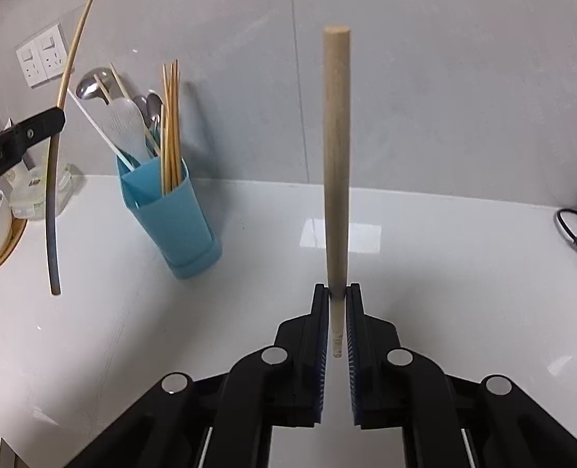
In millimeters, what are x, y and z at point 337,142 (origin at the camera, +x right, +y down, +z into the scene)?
(13, -25, 85)

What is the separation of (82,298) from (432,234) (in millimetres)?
525

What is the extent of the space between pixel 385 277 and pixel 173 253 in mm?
261

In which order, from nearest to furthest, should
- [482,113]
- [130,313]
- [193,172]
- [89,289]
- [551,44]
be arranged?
1. [551,44]
2. [482,113]
3. [130,313]
4. [89,289]
5. [193,172]

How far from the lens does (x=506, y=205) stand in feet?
1.331

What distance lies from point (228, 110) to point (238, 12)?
0.141m

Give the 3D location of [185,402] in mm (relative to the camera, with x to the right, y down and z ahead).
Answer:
(-26, 41, 68)

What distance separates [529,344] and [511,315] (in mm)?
45

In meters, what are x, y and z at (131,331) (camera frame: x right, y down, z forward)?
(-0.210, 0.128, 0.369)

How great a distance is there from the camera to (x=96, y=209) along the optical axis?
1.751ft

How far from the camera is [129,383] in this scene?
0.324 meters

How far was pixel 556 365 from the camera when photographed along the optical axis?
0.250 meters

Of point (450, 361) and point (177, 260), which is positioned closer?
point (450, 361)

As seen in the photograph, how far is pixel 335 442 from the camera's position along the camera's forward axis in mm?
262

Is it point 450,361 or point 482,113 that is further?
point 482,113

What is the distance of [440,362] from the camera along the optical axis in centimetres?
29.3

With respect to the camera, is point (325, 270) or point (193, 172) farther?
point (193, 172)

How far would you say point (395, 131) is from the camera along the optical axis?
14.74 inches

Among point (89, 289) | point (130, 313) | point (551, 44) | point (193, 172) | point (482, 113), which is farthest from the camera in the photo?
point (193, 172)

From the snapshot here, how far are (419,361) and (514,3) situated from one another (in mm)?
354

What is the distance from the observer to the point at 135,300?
398 millimetres

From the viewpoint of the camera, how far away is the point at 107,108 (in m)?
0.355

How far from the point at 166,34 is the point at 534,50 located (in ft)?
1.472
